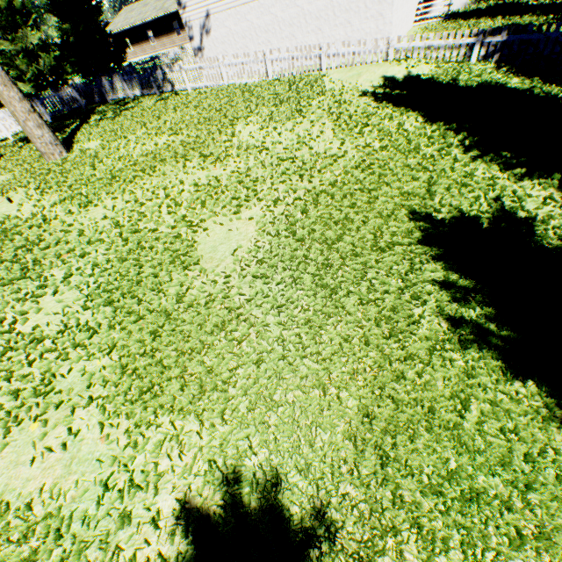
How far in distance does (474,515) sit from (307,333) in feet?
6.69

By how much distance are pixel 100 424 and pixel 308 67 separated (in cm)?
1545

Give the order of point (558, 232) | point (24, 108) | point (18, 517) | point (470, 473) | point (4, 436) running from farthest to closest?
point (24, 108), point (558, 232), point (4, 436), point (18, 517), point (470, 473)

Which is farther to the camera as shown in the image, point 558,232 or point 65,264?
point 65,264

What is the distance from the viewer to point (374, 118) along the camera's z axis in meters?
7.26

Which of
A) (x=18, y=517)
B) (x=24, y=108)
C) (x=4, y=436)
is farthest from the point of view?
(x=24, y=108)

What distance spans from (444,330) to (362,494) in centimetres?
191

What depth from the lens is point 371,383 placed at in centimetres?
287

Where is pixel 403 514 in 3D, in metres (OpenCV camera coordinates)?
(0.98, 1.87, 2.26)

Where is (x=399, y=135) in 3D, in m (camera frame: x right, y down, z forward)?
(2.75, -3.39, 6.55)

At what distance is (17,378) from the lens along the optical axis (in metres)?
3.44

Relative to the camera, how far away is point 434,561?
2.03 meters

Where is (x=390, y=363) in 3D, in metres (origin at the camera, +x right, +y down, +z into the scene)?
(1.17, 0.88, 3.02)

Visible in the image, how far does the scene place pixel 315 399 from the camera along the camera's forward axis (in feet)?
9.21

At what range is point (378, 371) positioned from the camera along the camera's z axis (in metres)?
2.97

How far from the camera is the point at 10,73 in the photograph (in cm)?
2297

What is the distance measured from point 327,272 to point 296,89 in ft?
30.4

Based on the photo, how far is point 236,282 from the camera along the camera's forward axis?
409 cm

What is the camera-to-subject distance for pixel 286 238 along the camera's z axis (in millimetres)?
4602

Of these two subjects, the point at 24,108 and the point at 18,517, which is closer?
the point at 18,517

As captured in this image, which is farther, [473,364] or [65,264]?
[65,264]

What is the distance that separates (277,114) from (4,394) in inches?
353

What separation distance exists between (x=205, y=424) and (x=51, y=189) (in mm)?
8752
